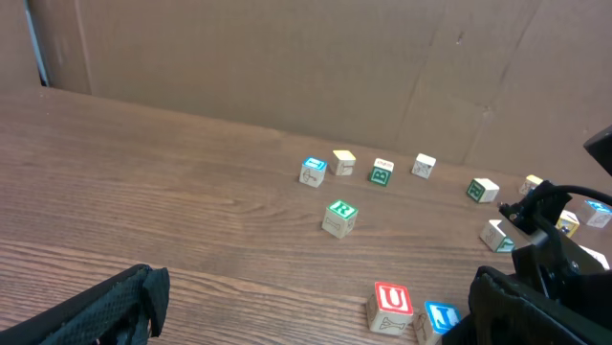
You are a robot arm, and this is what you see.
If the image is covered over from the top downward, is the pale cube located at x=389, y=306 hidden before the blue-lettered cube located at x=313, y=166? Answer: No
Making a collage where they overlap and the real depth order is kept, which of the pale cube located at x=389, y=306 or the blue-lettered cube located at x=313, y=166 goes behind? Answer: The blue-lettered cube
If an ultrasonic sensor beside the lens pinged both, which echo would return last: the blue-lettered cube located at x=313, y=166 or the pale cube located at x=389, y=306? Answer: The blue-lettered cube
